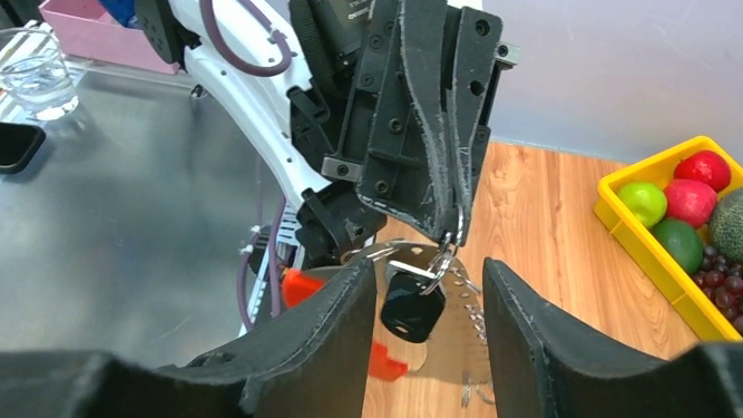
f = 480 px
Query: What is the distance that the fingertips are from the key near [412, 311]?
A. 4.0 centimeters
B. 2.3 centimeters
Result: B.
